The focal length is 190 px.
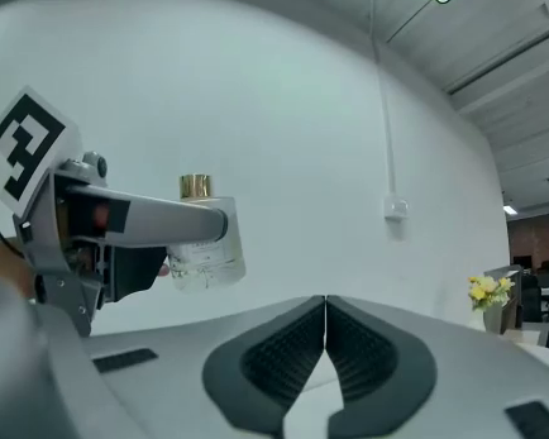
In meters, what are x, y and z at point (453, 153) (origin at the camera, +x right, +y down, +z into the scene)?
(1.176, -0.427, 0.867)

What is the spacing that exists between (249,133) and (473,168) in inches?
66.72

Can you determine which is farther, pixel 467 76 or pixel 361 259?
pixel 467 76

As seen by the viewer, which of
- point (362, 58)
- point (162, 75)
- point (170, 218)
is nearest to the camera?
point (170, 218)

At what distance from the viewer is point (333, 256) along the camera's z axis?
0.545 m

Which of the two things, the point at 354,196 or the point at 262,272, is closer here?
the point at 262,272

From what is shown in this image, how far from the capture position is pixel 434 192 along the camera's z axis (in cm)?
73.0

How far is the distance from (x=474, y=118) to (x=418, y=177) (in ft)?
5.622

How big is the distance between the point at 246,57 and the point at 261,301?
2.557 feet

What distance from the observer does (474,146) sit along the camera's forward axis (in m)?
1.056

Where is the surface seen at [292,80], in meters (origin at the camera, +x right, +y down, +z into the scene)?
(0.044, -0.503, 0.591)

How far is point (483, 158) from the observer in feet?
3.596

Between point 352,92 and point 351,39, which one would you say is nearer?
point 352,92

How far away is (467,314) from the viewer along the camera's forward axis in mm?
719

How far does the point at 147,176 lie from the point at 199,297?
0.313 metres

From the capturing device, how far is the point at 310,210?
21.49 inches

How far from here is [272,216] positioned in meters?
0.516

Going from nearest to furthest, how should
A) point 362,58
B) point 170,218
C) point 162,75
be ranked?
point 170,218 → point 162,75 → point 362,58

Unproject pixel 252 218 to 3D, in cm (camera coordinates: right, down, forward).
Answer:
(-5.7, -0.3, 50.3)

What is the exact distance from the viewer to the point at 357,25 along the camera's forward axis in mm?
782

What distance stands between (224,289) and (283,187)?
30.3cm

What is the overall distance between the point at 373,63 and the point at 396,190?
2.486 feet

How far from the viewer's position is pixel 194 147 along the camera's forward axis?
0.484 meters
